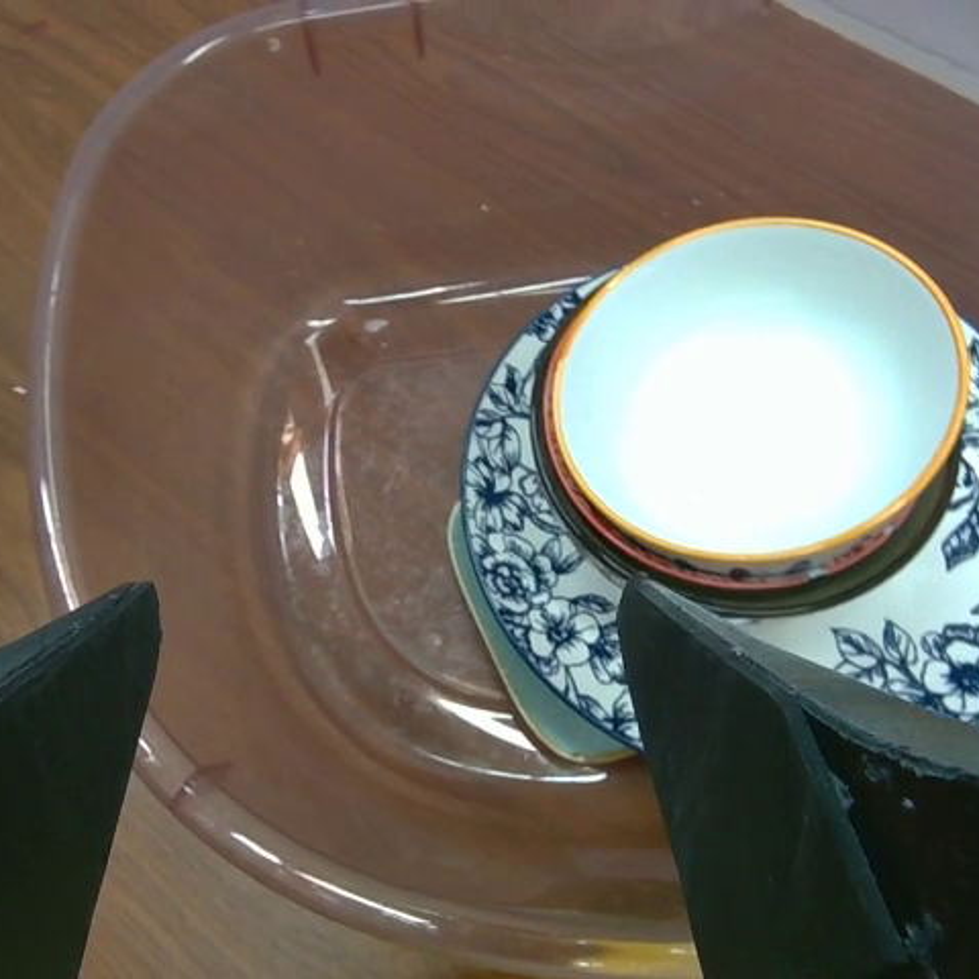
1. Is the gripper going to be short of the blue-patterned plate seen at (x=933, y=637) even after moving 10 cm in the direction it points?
no
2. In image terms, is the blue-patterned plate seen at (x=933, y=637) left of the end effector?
no
